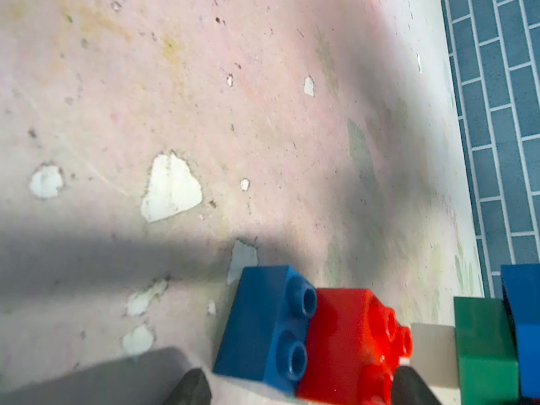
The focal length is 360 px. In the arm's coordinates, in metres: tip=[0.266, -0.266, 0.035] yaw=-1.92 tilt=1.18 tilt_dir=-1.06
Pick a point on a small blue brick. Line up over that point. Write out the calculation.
Small blue brick: at (262, 353)
Where the gripper would land: (298, 372)
Error right in the picture ≈ -0.007 m
Error up in the picture ≈ 0.005 m
Picture right, in the arm's axes = (cos(yaw), sin(yaw)) = (cos(-1.92), sin(-1.92)) = (-0.342, -0.940)
Picture up, in the arm's axes = (-sin(yaw), cos(yaw)) = (0.940, -0.342)
Move = error right × picture right + error up × picture up = -0.007 × (-0.342, -0.940) + 0.005 × (0.940, -0.342) = (0.007, 0.005) m
New position = tip + move = (0.266, -0.266) + (0.007, 0.005) = (0.273, -0.261) m
Distance to move = √(0.007² + 0.005²) = 0.009 m
Lined up to begin with (within 0.02 m)? 0.009 < 0.02, so yes
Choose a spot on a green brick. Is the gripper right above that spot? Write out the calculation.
Green brick: at (486, 351)
Where the gripper would land: (298, 372)
Error right in the picture ≈ 0.066 m
Error up in the picture ≈ 0.000 m
Picture right, in the arm's axes = (cos(yaw), sin(yaw)) = (cos(-1.92), sin(-1.92)) = (-0.342, -0.940)
Picture up, in the arm's axes = (-sin(yaw), cos(yaw)) = (0.940, -0.342)
Move = error right × picture right + error up × picture up = 0.066 × (-0.342, -0.940) + 0.000 × (0.940, -0.342) = (-0.023, -0.062) m
New position = tip + move = (0.266, -0.266) + (-0.023, -0.062) = (0.243, -0.328) m
Distance to move = √((-0.023)² + (-0.062)²) = 0.066 m
Lined up (within 0.02 m)? 0.066 ≥ 0.02, so no
